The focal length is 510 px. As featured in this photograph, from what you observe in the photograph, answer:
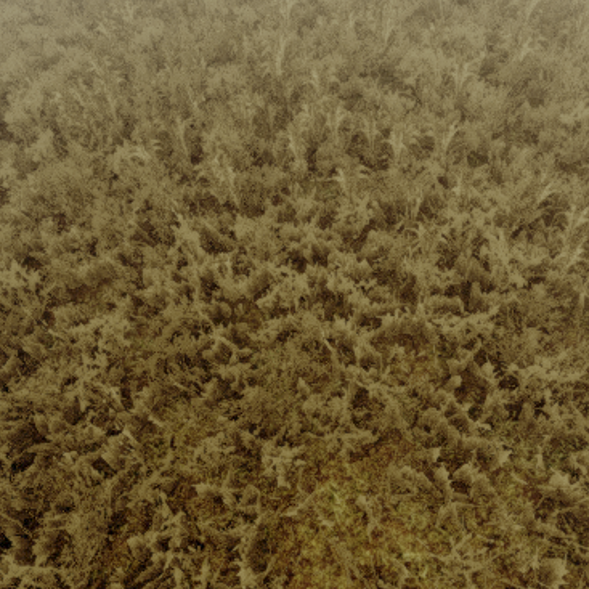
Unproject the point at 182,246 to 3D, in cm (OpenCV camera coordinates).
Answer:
(-122, -53, 546)

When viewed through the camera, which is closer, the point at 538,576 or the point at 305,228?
the point at 538,576

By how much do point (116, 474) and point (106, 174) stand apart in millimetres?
3314

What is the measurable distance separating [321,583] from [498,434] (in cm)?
184

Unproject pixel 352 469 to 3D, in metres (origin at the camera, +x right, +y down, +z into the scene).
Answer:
(0.47, 1.44, 4.36)

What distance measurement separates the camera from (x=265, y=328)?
5.17m

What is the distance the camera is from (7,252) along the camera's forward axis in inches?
229

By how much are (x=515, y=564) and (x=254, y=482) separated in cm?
204

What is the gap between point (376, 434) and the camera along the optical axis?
14.7 feet

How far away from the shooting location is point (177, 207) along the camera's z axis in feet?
17.9

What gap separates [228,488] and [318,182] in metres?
3.59

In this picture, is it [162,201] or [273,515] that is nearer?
[273,515]

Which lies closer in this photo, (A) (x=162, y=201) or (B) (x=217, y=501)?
(B) (x=217, y=501)

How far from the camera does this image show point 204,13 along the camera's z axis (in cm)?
826

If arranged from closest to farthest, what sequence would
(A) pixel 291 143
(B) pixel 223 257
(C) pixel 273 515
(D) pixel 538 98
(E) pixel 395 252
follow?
(C) pixel 273 515 → (E) pixel 395 252 → (B) pixel 223 257 → (A) pixel 291 143 → (D) pixel 538 98

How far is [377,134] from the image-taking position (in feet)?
19.0

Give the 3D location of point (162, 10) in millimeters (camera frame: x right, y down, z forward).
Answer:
(-2265, -4868, 8468)

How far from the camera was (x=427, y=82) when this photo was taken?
645cm

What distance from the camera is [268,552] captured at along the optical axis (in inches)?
162

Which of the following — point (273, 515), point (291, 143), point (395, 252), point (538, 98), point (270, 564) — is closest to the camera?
point (270, 564)

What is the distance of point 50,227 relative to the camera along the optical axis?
620cm

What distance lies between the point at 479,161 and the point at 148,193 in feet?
12.6

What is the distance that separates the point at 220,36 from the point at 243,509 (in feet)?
20.4
